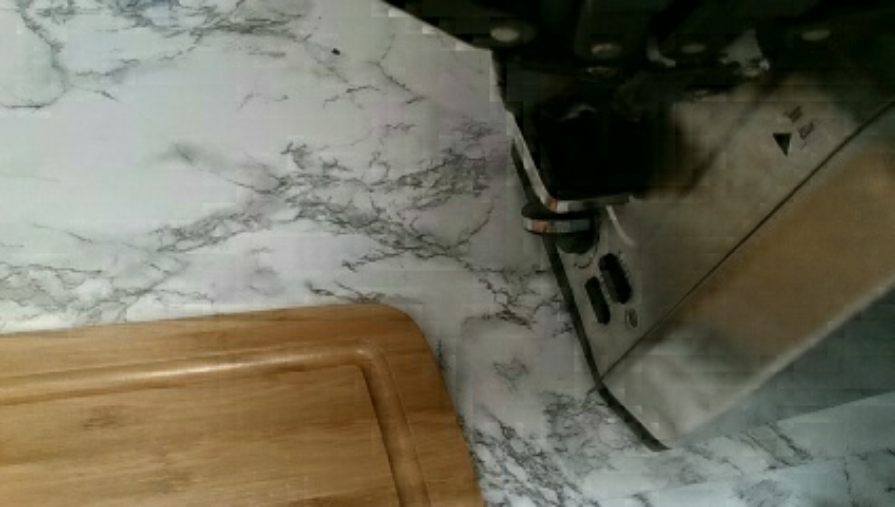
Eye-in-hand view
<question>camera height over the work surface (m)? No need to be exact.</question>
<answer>approx. 0.24 m</answer>
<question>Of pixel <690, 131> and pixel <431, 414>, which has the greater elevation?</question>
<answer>pixel <690, 131></answer>
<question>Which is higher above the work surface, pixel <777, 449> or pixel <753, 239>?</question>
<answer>pixel <753, 239></answer>
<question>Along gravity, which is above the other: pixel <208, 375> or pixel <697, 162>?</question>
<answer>pixel <697, 162></answer>
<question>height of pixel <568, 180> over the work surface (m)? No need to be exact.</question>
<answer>approx. 0.09 m</answer>
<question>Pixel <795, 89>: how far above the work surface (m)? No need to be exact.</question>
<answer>approx. 0.15 m</answer>
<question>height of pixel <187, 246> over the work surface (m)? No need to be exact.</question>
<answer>approx. 0.00 m</answer>
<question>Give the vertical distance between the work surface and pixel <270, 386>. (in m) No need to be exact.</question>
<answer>approx. 0.02 m</answer>
